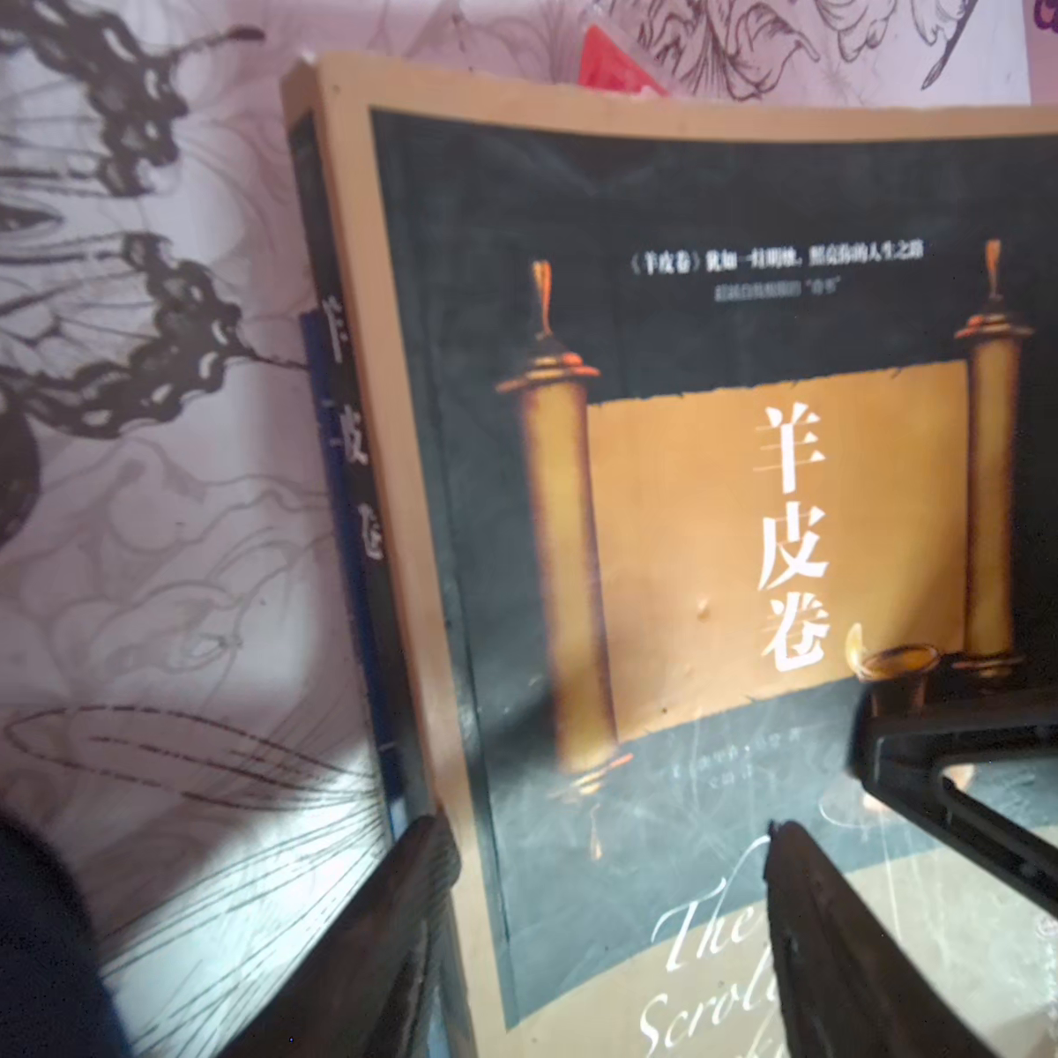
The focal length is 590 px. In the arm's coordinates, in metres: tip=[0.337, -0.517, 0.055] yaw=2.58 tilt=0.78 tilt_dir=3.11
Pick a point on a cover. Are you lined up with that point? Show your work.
Cover: pixel (711, 457)
Spot straight below the gripper: (564, 830)
Gap right in the picture ≈ 0.024 m
Gap up in the picture ≈ 0.060 m
Picture right, in the arm's axes = (cos(yaw), sin(yaw)) = (cos(2.58), sin(2.58)) = (-0.846, 0.533)
Picture up, in the arm's axes = (-sin(yaw), cos(yaw)) = (-0.533, -0.846)
Move = gap right * picture right + gap up * picture up = 0.024 * (-0.846, 0.533) + 0.060 * (-0.533, -0.846) = (-0.052, -0.038) m
New position = tip + move = (0.337, -0.517) + (-0.052, -0.038) = (0.285, -0.555) m
Length of the move = sqrt((-0.052)^2 + (-0.038)^2) = 0.064 m
Lined up (within 0.02 m)? 0.064 >= 0.02, so no
